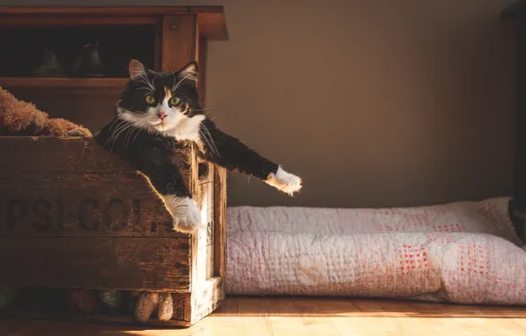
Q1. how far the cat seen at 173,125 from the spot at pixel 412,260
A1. around 466 mm

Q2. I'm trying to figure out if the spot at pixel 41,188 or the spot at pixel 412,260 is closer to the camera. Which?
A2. the spot at pixel 41,188

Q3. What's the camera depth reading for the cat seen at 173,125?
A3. around 1051 mm

